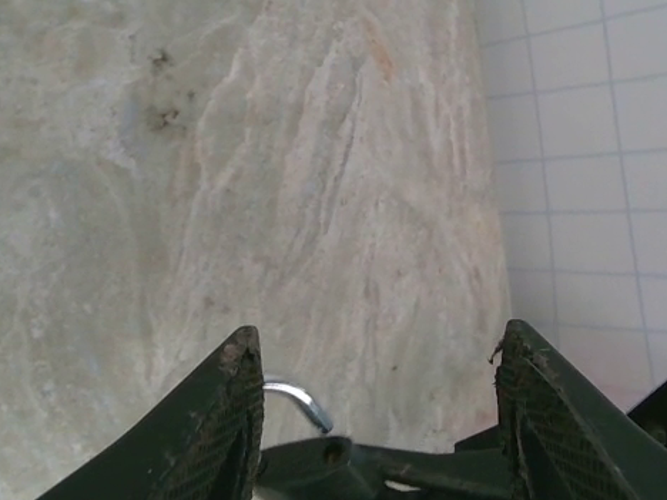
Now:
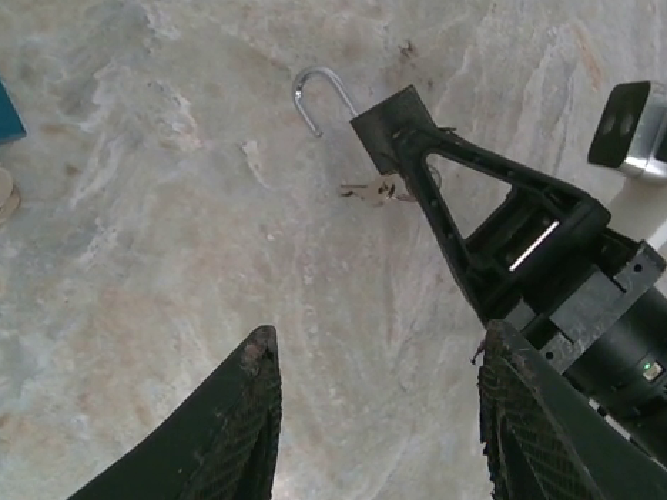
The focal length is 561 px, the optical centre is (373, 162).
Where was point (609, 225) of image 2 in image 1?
moved
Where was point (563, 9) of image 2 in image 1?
[351, 1]
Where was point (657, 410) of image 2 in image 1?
moved
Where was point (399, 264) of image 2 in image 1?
[158, 295]
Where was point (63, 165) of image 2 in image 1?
out of view
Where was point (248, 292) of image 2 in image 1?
out of view
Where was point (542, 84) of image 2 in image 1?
[326, 83]
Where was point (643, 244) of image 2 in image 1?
moved
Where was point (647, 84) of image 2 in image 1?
moved
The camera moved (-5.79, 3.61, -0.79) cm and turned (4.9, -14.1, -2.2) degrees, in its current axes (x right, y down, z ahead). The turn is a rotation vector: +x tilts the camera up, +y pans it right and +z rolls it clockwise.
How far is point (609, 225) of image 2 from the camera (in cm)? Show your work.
Same point in image 1: it moved, so can't triangulate
Estimated depth ≈ 23.9 cm
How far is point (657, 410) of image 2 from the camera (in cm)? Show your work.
Same point in image 1: it moved, so can't triangulate
Estimated depth ≈ 22.6 cm
